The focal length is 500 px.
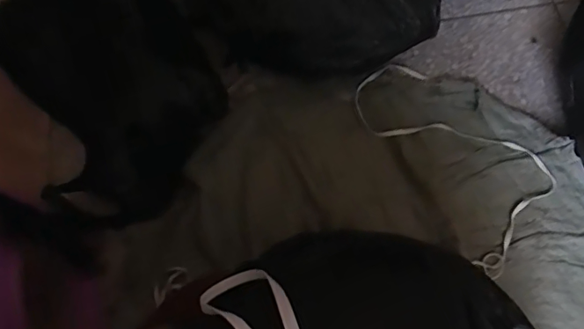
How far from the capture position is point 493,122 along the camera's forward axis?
90.0 cm

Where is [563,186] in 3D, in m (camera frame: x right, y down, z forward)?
(0.454, 0.036, 0.838)

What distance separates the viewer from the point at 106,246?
0.841 m

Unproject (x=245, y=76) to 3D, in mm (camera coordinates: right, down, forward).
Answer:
(-91, -173, 988)

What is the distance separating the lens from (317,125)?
874 mm

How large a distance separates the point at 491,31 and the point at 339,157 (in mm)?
454

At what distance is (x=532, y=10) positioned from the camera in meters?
1.043

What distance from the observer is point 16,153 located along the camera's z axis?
0.972 m

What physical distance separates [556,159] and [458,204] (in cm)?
19.6

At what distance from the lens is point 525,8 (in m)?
1.046

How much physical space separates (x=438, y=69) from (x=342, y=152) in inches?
11.31

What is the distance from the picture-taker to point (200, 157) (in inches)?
34.12

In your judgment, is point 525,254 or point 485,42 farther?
point 485,42

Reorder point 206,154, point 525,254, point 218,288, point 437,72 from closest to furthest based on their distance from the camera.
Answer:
point 218,288 < point 525,254 < point 206,154 < point 437,72

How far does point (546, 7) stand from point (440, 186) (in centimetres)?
50.1

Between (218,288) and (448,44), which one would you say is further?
(448,44)

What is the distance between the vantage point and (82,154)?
98.7 cm

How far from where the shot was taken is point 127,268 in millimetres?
826

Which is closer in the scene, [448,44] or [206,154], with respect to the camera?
[206,154]

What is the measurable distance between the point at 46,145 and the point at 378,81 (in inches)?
26.03

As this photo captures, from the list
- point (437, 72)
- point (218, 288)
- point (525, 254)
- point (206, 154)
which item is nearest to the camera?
point (218, 288)

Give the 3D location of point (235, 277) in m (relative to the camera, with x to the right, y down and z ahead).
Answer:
(-0.047, 0.093, 0.413)

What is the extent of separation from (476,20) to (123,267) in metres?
0.844
